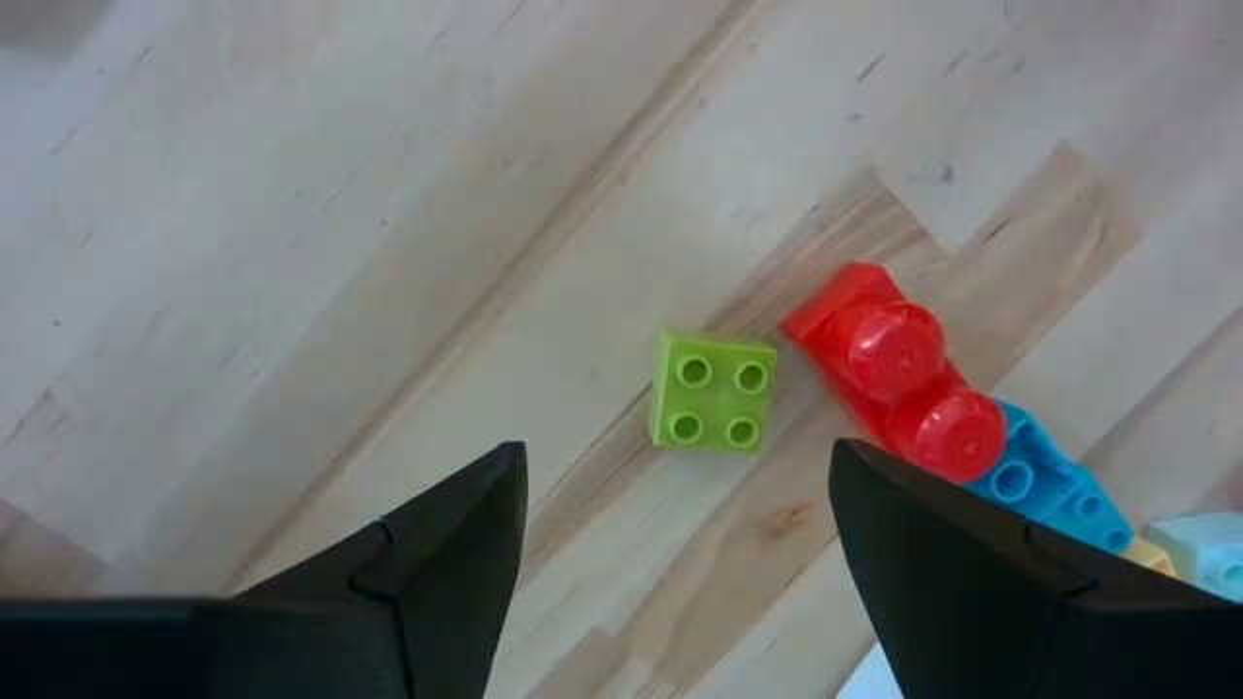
Pushing the red brick at (894, 369) rightward: does that bring it nearer the image centre?

no

If a robot sorting these two by position mixed up its rule and ordered them right-to-left instead of left-to-right, which comes first, the small green brick at (713, 395) or the blue brick at (1041, 484)?

the blue brick

The arm sets a ruler down so it separates the small green brick at (713, 395) from the blue brick at (1041, 484). Which side of the ruler is the blue brick at (1041, 484) on in the image, left or right?

right

